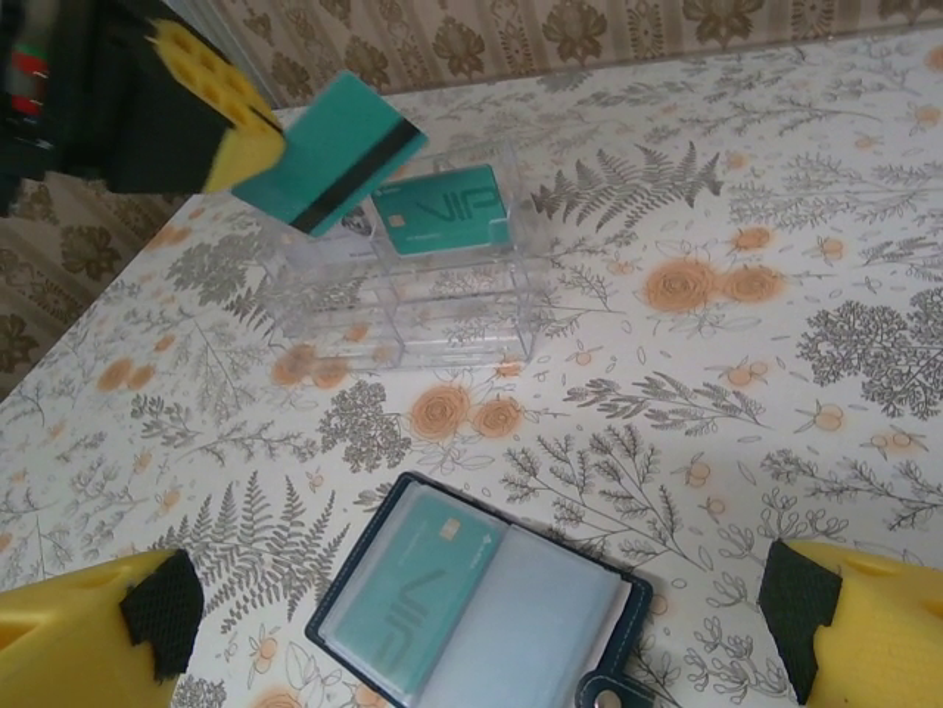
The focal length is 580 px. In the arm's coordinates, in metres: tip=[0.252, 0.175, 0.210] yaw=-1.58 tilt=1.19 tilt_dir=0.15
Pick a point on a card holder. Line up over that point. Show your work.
Card holder: pixel (453, 608)
Going straight down, the gripper lands: below the picture
Offset right in the picture ~ -0.083 m
Offset up in the picture ~ 0.057 m
Picture right, in the arm's axes = (cos(yaw), sin(yaw)) = (cos(-1.58), sin(-1.58)) = (-0.009, -1.000)
Picture up, in the arm's axes = (-sin(yaw), cos(yaw)) = (1.000, -0.009)
Move = offset right * picture right + offset up * picture up = -0.083 * (-0.009, -1.000) + 0.057 * (1.000, -0.009) = (0.058, 0.082) m
Target = tip + move = (0.252, 0.175) + (0.058, 0.082) = (0.310, 0.257) m
Length of the move = sqrt(0.058**2 + 0.082**2) = 0.100 m
Lined up before moving (within 0.02 m)? 0.100 >= 0.02, so no
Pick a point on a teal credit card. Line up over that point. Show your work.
Teal credit card: pixel (444, 210)
Going straight down, the gripper lands: below the picture
Offset right in the picture ~ -0.062 m
Offset up in the picture ~ 0.281 m
Picture right, in the arm's axes = (cos(yaw), sin(yaw)) = (cos(-1.58), sin(-1.58)) = (-0.009, -1.000)
Picture up, in the arm's axes = (-sin(yaw), cos(yaw)) = (1.000, -0.009)
Move = offset right * picture right + offset up * picture up = -0.062 * (-0.009, -1.000) + 0.281 * (1.000, -0.009) = (0.282, 0.059) m
Target = tip + move = (0.252, 0.175) + (0.282, 0.059) = (0.534, 0.234) m
Length of the move = sqrt(0.282**2 + 0.059**2) = 0.288 m
Lined up before moving (within 0.02 m)? 0.288 >= 0.02, so no
